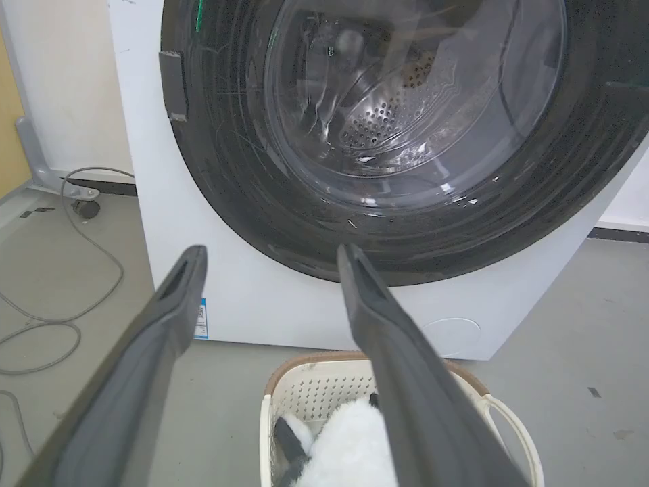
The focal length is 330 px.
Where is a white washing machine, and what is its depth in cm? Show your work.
Position in the image: (394, 126)
Edge pixels: (136, 179), (623, 179)
Size in the image = 623 - 136 = 487 px
Real size: about 59.8 cm
Distance from the camera = focal length * real size / size in the image = 330 * 59.8 / 487 = 40.5 cm
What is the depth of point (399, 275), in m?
0.44
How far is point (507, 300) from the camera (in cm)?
51.5
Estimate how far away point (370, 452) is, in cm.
38.1
